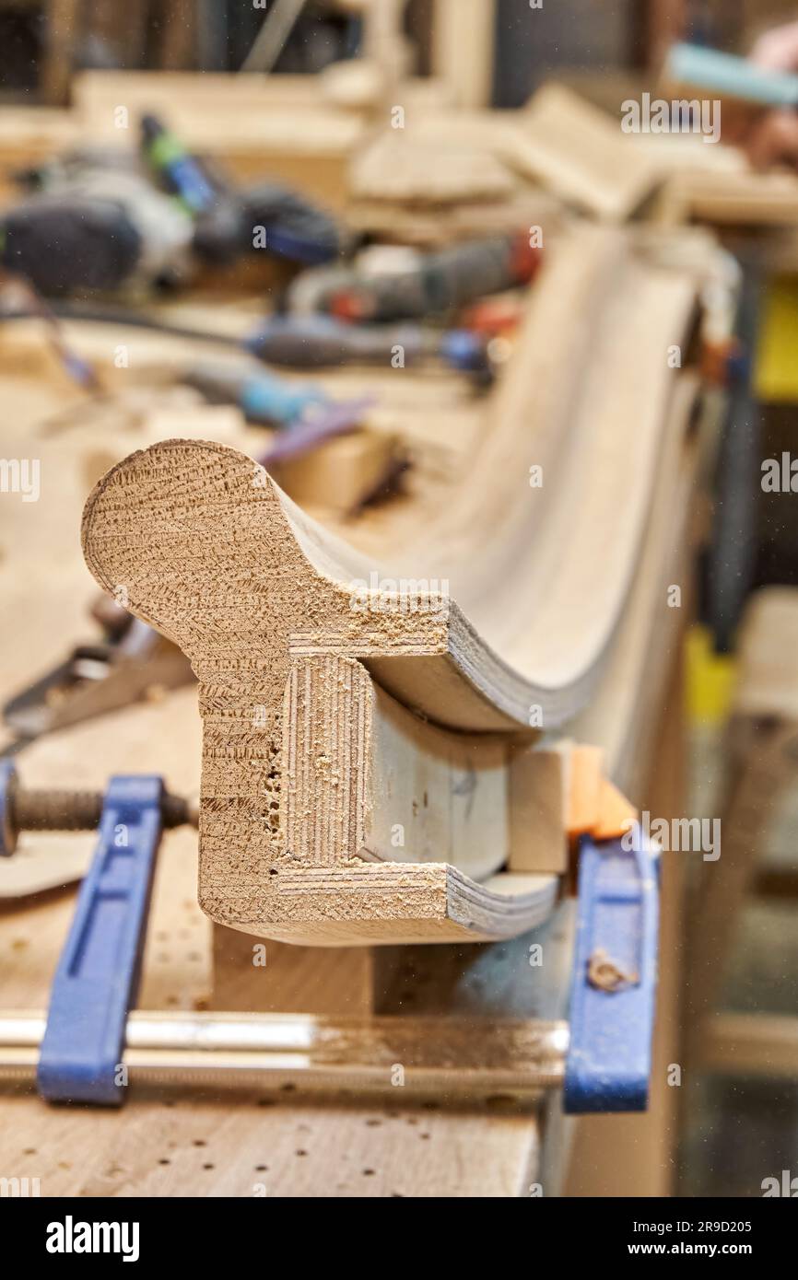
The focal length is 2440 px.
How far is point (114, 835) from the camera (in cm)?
138.3
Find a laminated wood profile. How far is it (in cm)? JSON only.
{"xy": [401, 656], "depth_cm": 120.1}
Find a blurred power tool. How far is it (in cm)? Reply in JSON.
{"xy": [416, 282], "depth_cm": 248.4}
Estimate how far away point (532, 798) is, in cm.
135.9
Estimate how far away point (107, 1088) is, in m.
1.31
